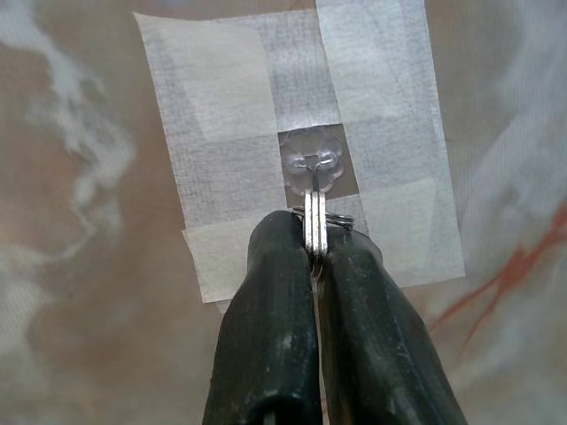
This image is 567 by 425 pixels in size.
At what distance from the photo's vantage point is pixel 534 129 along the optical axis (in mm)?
131

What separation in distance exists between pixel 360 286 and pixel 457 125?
8.6 cm

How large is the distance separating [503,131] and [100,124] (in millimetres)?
137

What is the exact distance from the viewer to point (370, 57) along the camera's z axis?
0.115 metres

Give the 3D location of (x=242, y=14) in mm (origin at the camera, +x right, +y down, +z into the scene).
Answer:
(-13, -57, 106)

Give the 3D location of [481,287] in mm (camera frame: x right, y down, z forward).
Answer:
(80, 33, 147)

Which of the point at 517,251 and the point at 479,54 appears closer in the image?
the point at 479,54

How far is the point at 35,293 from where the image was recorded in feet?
0.394

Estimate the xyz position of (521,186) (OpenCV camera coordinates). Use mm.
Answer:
(90, -8, 136)

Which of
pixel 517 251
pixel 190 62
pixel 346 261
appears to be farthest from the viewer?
pixel 517 251

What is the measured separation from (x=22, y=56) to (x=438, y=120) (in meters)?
0.130

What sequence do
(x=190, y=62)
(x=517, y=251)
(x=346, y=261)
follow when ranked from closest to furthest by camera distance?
(x=346, y=261)
(x=190, y=62)
(x=517, y=251)

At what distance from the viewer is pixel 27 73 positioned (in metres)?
0.103

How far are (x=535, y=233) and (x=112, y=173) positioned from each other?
16.0 centimetres

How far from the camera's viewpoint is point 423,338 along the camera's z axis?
2.56 inches

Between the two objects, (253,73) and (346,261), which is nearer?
(346,261)

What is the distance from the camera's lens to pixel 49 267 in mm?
118

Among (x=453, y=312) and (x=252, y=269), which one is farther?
(x=453, y=312)

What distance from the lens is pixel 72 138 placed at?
109mm

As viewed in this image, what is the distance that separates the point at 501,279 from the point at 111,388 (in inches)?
6.33

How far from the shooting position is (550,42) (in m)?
0.123

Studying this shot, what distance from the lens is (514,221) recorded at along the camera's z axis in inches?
5.53

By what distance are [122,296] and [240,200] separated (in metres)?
0.054
